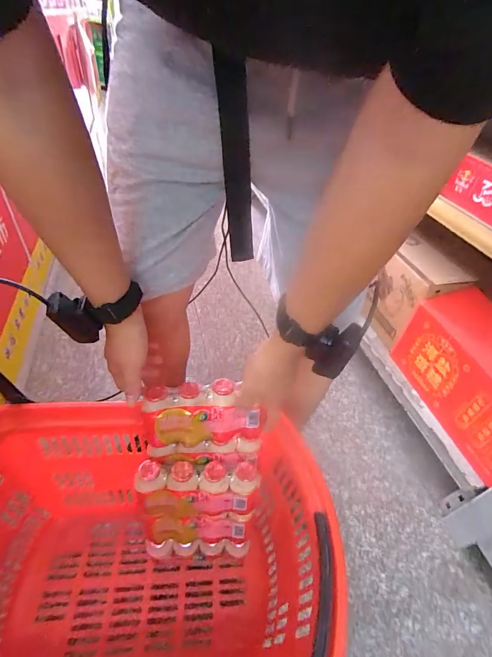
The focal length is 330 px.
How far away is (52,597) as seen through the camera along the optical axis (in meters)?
0.545

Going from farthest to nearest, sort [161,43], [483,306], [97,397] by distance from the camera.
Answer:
1. [97,397]
2. [483,306]
3. [161,43]

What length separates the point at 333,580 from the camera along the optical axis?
14.52 inches

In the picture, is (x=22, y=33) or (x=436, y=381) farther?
(x=436, y=381)

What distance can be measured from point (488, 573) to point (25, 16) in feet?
3.478

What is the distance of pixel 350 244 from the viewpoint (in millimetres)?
267

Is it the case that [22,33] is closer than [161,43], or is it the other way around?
[22,33]

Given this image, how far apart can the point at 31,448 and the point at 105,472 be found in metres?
0.136

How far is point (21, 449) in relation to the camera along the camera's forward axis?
0.487 metres

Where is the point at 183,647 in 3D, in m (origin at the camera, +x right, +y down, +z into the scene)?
(-0.098, 0.502, 0.516)

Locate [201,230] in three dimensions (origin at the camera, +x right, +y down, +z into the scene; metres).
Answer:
(-0.064, -0.141, 0.470)

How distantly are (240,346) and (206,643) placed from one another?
2.327 feet

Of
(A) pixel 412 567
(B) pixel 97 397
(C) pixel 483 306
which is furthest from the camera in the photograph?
(B) pixel 97 397

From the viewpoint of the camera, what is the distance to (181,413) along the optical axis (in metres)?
0.442

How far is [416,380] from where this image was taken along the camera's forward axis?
0.814m

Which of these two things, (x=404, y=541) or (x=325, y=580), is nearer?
(x=325, y=580)

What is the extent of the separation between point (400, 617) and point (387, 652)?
0.061m

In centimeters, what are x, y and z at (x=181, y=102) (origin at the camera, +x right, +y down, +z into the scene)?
(-7.1, -25.0, 36.2)

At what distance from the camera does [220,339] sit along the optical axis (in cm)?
108.5

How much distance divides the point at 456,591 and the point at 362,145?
844mm

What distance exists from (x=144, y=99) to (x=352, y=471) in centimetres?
83.5

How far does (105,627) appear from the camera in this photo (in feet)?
1.726

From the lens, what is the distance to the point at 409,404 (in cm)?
80.4
